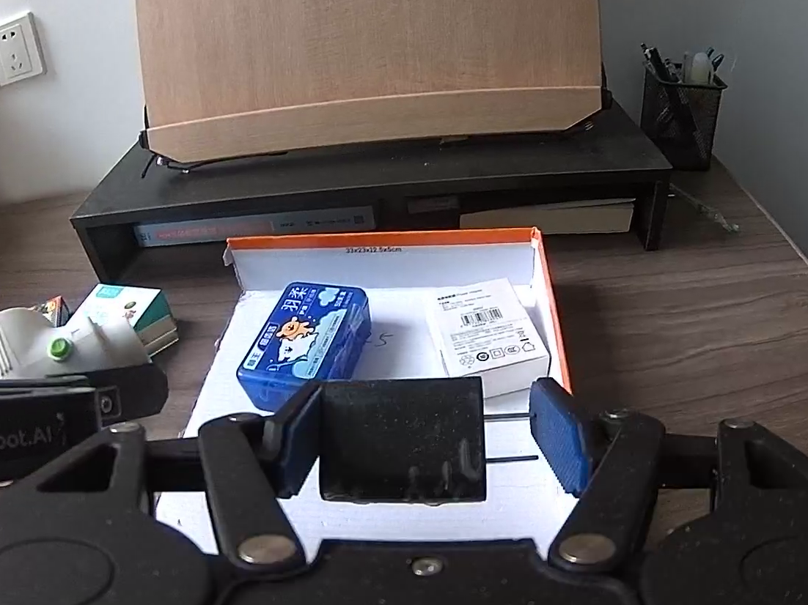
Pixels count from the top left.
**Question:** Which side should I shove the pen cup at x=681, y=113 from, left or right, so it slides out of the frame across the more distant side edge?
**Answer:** Right

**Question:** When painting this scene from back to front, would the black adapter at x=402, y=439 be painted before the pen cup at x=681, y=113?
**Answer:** No

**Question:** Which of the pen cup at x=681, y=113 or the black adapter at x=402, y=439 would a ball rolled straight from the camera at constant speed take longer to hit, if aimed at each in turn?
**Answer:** The pen cup

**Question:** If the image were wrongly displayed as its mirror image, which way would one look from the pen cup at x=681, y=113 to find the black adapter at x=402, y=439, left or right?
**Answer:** Right

